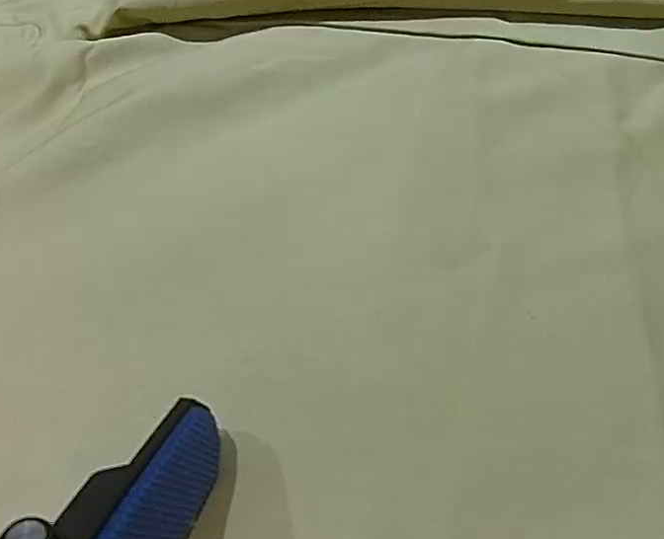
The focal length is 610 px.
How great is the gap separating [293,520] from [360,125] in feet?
0.37

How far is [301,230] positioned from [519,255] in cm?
5.3

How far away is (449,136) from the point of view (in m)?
0.17

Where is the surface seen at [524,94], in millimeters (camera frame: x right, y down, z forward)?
(57, -54, 173)

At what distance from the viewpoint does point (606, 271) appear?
126 millimetres

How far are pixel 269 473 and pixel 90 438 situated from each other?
1.63 inches

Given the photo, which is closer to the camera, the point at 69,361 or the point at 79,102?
the point at 69,361

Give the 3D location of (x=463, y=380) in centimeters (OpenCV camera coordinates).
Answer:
(2.5, 2.2, 11.6)

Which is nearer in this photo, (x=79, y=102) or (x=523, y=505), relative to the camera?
(x=523, y=505)

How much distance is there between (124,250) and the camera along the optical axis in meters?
0.15

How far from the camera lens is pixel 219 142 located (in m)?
0.18

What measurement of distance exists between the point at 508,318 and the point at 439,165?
52 mm

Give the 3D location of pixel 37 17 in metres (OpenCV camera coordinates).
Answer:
(-0.166, -0.129, 0.280)

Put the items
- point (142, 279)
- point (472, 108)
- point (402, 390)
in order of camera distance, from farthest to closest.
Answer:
point (472, 108) > point (142, 279) > point (402, 390)

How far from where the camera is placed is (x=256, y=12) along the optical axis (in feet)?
0.74

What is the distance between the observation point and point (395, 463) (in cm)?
10.7

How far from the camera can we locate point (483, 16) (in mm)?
207

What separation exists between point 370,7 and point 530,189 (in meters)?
0.12

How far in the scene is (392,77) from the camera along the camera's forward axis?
18.9 centimetres

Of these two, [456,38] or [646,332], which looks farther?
[456,38]

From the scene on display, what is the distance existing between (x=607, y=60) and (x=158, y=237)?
15.1 cm

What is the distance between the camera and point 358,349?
0.410 feet

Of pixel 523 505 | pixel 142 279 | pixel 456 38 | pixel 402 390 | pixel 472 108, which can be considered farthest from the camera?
pixel 456 38
